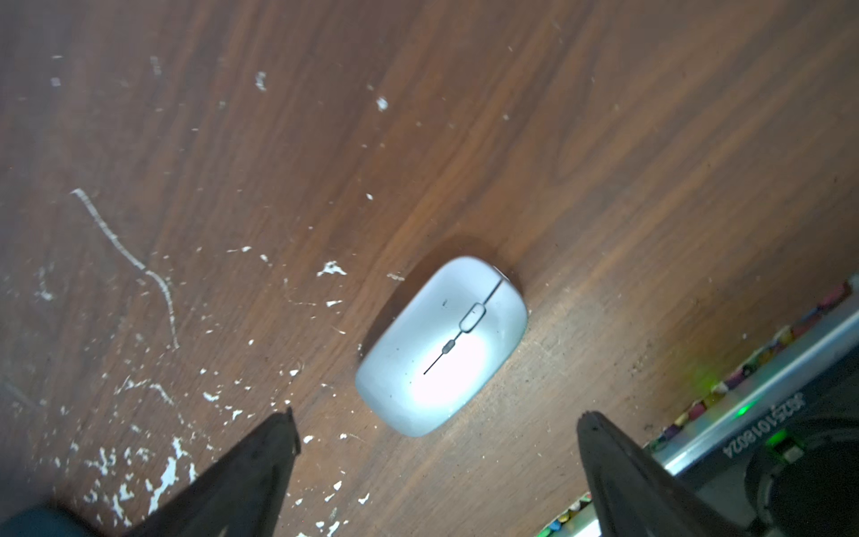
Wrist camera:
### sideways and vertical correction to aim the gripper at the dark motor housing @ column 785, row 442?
right 15.6 centimetres, down 3.7 centimetres

